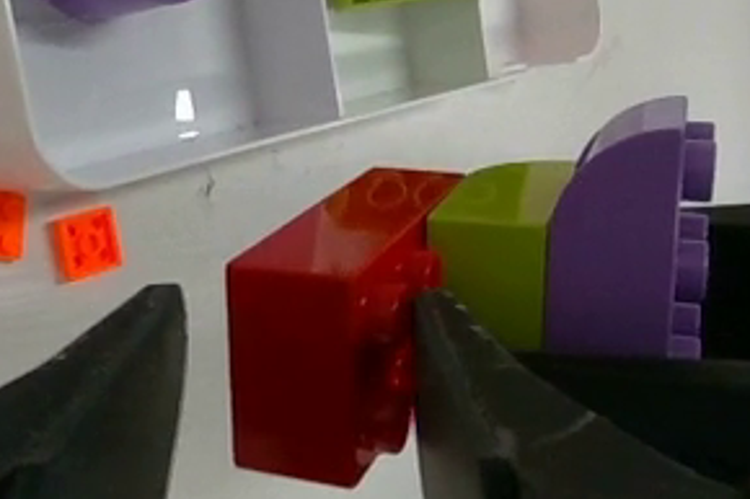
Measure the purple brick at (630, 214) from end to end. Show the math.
Real size: about 3.9 cm
Opposite edges: (623, 354), (637, 106)
Size in pixels = sqrt((637 - 623)^2 + (354 - 106)^2) = 248 px
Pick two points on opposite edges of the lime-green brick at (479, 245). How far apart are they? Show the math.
Real size: about 1.8 cm
Opposite edges: (430, 236), (545, 257)
Size in pixels = sqrt((545 - 430)^2 + (257 - 236)^2) = 117 px
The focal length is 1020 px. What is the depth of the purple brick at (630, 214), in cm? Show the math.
Distance = focal length * real size / size in pixels = 1020 * 3.9 / 248 = 16.0 cm
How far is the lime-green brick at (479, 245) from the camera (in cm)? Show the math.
Distance = focal length * real size / size in pixels = 1020 * 1.8 / 117 = 15.7 cm
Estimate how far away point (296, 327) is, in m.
0.14
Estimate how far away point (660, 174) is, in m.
0.15
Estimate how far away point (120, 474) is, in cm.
10.3
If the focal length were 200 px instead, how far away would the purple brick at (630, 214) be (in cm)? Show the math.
Distance = focal length * real size / size in pixels = 200 * 3.9 / 248 = 3.1 cm
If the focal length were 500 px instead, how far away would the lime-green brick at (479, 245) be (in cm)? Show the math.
Distance = focal length * real size / size in pixels = 500 * 1.8 / 117 = 7.7 cm
